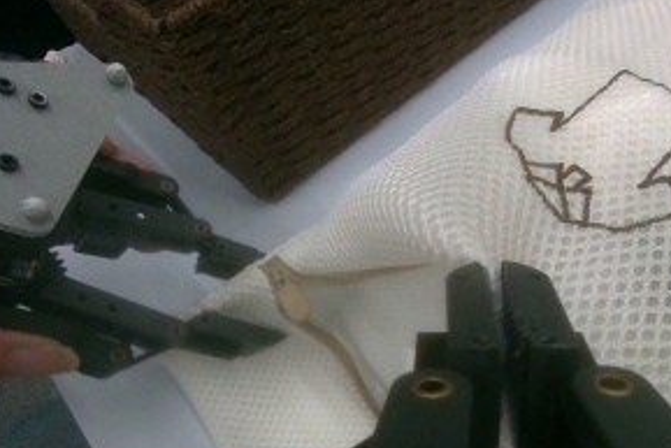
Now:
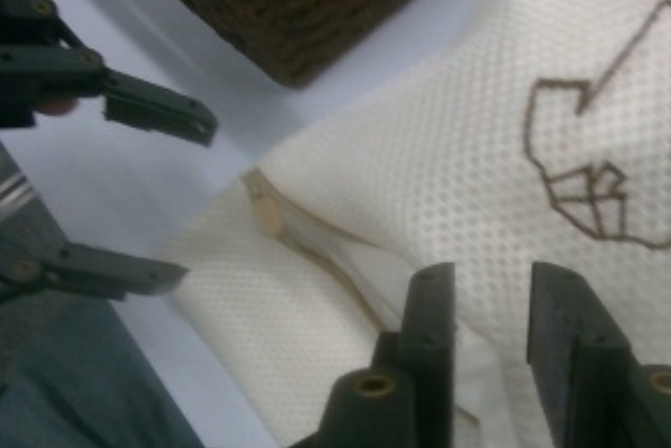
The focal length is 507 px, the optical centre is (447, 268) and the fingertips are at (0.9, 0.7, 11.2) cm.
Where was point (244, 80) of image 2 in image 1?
[223, 193]
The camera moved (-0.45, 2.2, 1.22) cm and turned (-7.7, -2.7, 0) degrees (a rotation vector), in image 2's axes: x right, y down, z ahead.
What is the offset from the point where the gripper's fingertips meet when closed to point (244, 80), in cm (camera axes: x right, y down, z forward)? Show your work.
Match in image 1: (223, 193)
Lens distortion: small
Without the rotation = (223, 193) rotated by (7.7, 2.7, 0) degrees = (245, 124)
Parallax in y = 124 - 80 = 44 px
Pixels from centre = 124 - 268 = -144 px
Depth = (focal length * move down - pixels from centre * move ahead) / parallax = (507 * 2.2 - (-144) * 1.22) / 44 = (1115.4 - (-175.68)) / 44 = 1291.08 / 44 = 29.3 cm
Right of the camera: about -11.8 cm
Down from the camera: about -11.0 cm
Offset = (right, down, depth) - fingertips = (-11.8, -11.0, 29.3) - (0.9, 0.7, 11.2) = (-12.7, -11.7, 18.1) cm
Between the fingers? no
